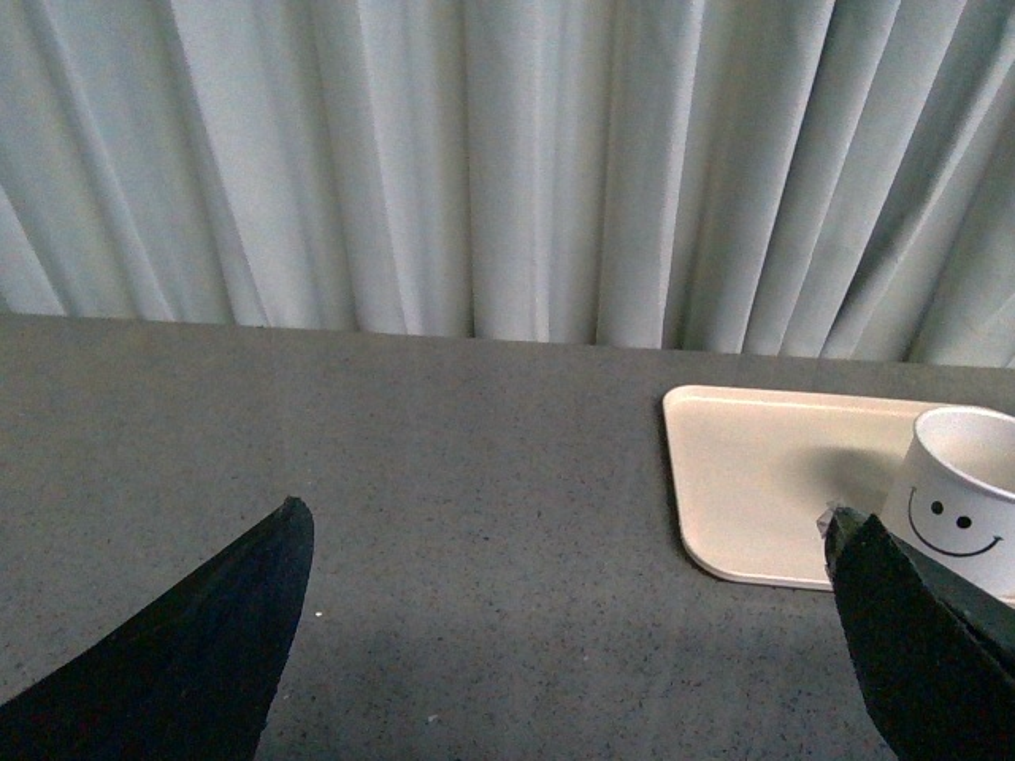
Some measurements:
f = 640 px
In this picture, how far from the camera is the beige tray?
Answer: 0.492 meters
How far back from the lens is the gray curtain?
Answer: 0.541 meters
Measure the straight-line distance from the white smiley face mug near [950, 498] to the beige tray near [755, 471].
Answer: 0.144 meters
